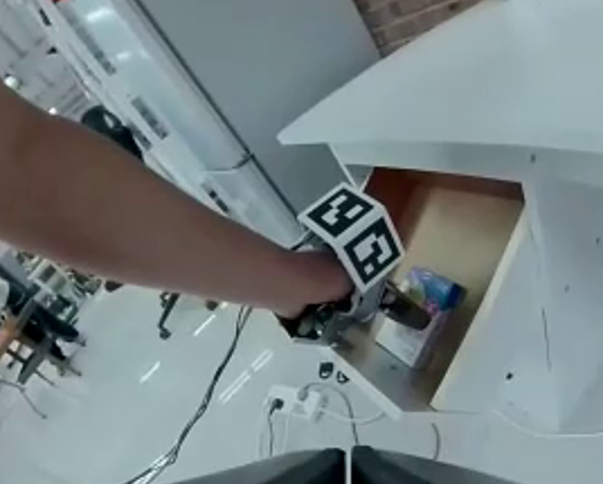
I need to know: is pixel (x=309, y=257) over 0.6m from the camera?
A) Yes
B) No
B
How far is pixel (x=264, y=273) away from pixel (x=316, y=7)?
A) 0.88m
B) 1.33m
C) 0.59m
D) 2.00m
A
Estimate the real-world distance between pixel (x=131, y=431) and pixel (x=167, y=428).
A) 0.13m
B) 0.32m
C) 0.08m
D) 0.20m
B
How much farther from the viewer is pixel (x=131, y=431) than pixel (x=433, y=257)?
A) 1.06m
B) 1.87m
A
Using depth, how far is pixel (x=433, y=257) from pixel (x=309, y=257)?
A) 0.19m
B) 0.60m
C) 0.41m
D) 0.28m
D
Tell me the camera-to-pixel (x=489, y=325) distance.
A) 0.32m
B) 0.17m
A
